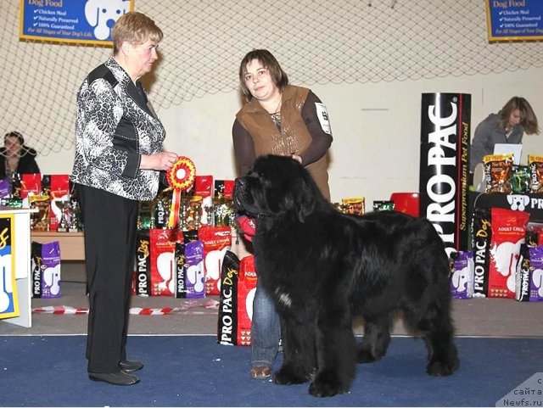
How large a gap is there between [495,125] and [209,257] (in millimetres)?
3487

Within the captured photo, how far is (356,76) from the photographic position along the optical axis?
820 cm

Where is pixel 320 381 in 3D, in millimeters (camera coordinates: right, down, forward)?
(230, 838, 3387)

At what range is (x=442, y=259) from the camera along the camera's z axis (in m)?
3.82

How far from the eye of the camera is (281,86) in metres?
3.70

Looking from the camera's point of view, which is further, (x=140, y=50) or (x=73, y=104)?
(x=73, y=104)

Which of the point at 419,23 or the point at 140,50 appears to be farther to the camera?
the point at 419,23

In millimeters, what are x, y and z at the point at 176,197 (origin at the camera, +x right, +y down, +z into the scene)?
(-500, -36, 3758)

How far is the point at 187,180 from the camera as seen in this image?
366cm

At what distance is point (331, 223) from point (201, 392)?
1.03 metres

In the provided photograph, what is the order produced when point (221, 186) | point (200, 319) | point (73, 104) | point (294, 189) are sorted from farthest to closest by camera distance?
point (73, 104) → point (221, 186) → point (200, 319) → point (294, 189)

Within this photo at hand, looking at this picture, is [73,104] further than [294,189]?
Yes

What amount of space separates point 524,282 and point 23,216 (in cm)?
394

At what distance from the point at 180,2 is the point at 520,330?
5.14 metres

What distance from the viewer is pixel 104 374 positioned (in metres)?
3.52

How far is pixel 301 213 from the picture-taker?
3.28 meters

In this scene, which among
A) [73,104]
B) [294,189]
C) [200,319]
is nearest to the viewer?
[294,189]

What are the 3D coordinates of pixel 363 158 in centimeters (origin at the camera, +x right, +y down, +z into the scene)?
(107, -53, 830)

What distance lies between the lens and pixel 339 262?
11.2 ft

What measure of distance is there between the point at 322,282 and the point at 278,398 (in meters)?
0.59

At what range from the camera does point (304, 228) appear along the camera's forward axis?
131 inches

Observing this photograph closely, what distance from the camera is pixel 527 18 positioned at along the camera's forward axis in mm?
7902

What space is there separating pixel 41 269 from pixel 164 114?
270cm
